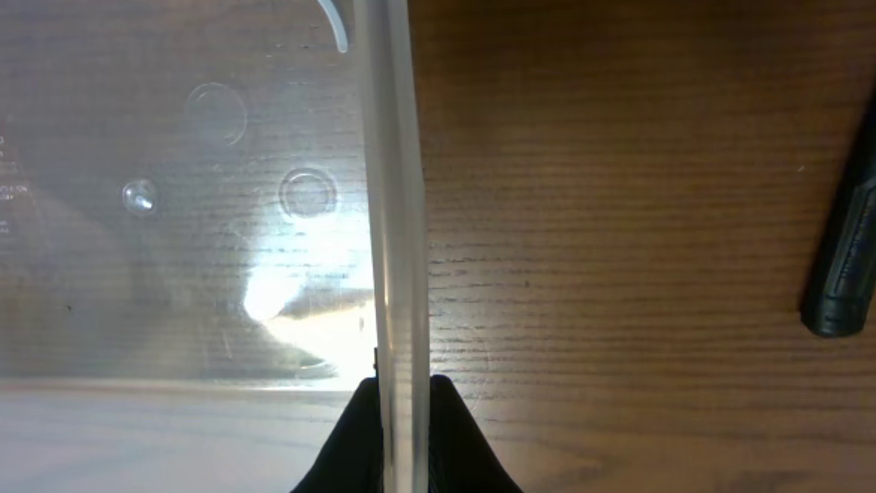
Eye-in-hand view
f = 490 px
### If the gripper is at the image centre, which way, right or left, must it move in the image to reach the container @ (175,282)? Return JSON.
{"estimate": "left"}

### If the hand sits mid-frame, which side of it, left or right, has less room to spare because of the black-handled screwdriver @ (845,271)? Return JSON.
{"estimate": "right"}

